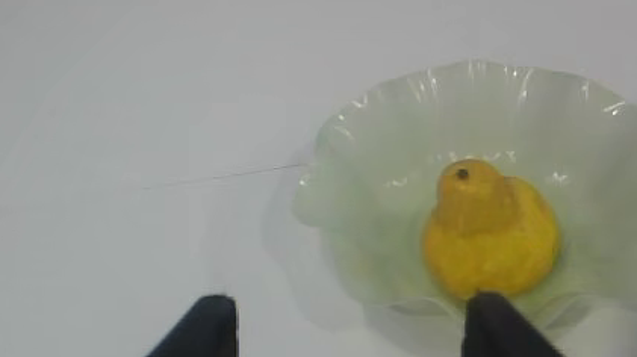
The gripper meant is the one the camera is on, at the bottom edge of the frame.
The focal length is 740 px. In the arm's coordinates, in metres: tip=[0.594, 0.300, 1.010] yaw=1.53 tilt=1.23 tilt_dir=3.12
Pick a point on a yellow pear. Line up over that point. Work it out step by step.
Yellow pear: pixel (489, 236)
Going straight down, the gripper lands: below the image
Error right in the image ≈ 0.064 m
Error up in the image ≈ 0.192 m
Image right, in the arm's axes = (cos(yaw), sin(yaw)) = (cos(1.53), sin(1.53)) = (0.041, 0.999)
Image up, in the arm's axes = (-sin(yaw), cos(yaw)) = (-0.999, 0.041)
Move = error right × image right + error up × image up = 0.064 × (0.041, 0.999) + 0.192 × (-0.999, 0.041) = (-0.189, 0.072) m
New position = tip + move = (0.594, 0.300) + (-0.189, 0.072) = (0.405, 0.372) m
Distance to move = √((-0.189)² + 0.072²) = 0.202 m
Already lined up (within 0.02 m)? 0.202 ≥ 0.02, so no
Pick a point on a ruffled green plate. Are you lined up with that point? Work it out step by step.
Ruffled green plate: pixel (372, 138)
Going straight down, the gripper lands: below the image
Error right in the image ≈ 0.008 m
Error up in the image ≈ 0.301 m
Image right, in the arm's axes = (cos(yaw), sin(yaw)) = (cos(1.53), sin(1.53)) = (0.041, 0.999)
Image up, in the arm's axes = (-sin(yaw), cos(yaw)) = (-0.999, 0.041)
Move = error right × image right + error up × image up = 0.008 × (0.041, 0.999) + 0.301 × (-0.999, 0.041) = (-0.300, 0.020) m
New position = tip + move = (0.594, 0.300) + (-0.300, 0.020) = (0.294, 0.320) m
Distance to move = √((-0.300)² + 0.020²) = 0.301 m
Lined up (within 0.02 m)? 0.301 ≥ 0.02, so no
